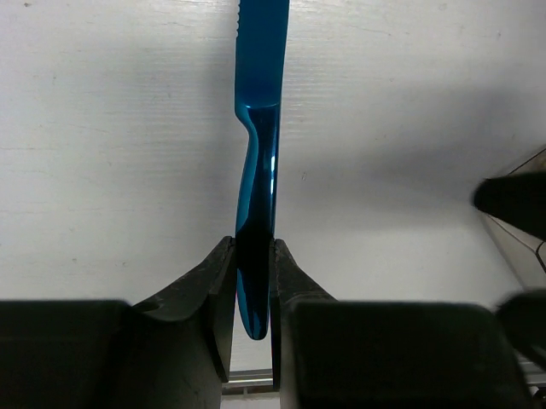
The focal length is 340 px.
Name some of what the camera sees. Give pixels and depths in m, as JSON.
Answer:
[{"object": "blue knife", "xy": [260, 127], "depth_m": 0.136}]

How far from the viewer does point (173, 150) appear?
20.4cm

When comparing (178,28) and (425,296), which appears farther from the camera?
(425,296)

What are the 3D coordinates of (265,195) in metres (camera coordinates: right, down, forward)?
(0.000, -0.005, 0.142)

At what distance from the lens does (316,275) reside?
26.8 centimetres

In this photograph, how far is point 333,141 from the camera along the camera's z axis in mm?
213

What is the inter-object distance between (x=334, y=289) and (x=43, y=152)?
228mm

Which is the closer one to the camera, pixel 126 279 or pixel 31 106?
pixel 31 106

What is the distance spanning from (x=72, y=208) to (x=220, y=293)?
17.3 cm

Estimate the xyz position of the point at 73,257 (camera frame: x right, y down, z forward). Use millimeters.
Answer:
(-136, 35, 235)

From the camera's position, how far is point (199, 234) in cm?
23.6

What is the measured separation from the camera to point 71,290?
249mm

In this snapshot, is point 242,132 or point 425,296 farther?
point 425,296

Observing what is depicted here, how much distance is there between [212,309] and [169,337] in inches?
1.08

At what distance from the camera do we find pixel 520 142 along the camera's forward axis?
228 mm

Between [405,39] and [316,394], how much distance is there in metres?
0.207

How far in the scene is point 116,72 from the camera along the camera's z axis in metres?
0.179

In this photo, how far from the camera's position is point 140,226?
8.97 inches
